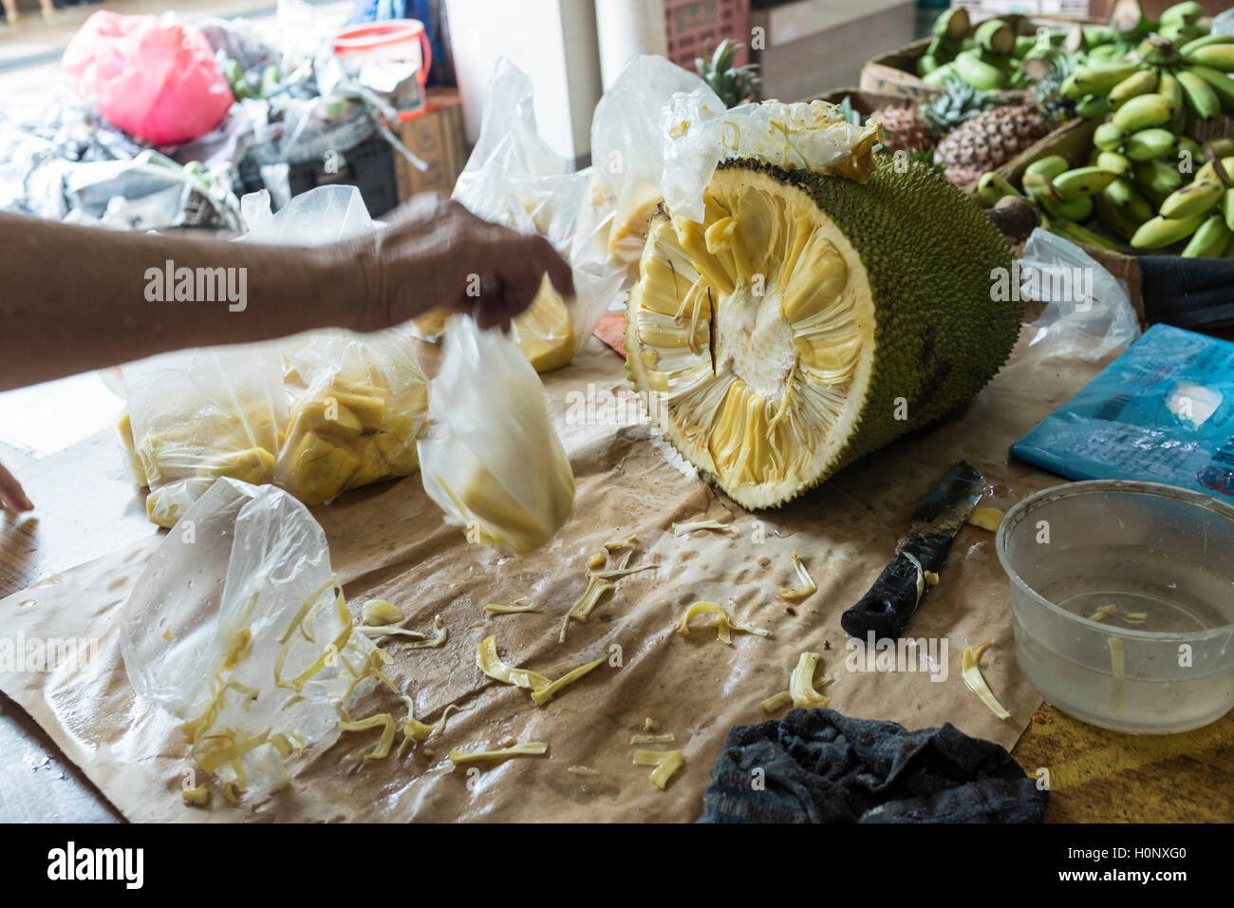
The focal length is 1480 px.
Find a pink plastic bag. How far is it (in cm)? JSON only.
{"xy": [148, 77], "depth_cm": 227.2}
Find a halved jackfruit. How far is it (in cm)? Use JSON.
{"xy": [814, 319], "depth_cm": 121.0}
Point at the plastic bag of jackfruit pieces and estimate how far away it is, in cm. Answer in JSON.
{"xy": [246, 633], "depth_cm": 100.7}
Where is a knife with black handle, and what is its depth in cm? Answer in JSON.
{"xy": [917, 555], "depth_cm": 115.4}
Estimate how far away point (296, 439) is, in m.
1.278
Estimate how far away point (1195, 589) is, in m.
1.053
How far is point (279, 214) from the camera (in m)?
1.319
